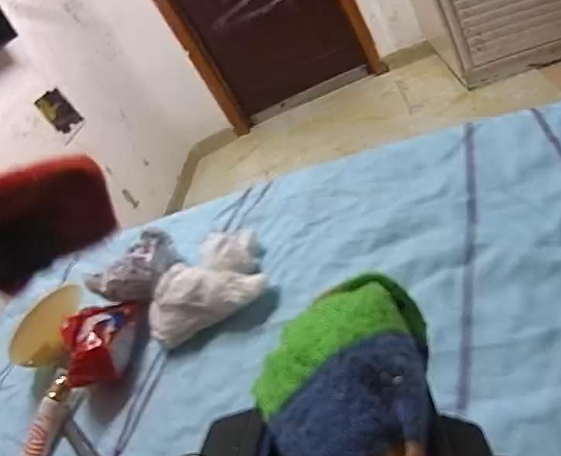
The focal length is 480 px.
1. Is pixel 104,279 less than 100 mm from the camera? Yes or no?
No.
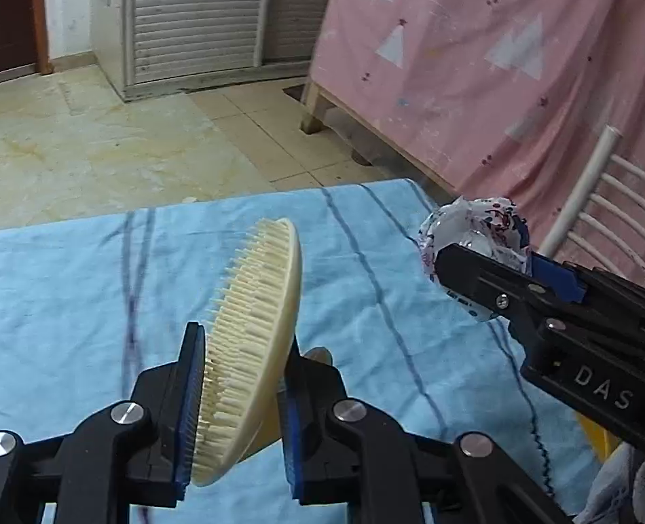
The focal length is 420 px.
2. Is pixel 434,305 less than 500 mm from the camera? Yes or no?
Yes.
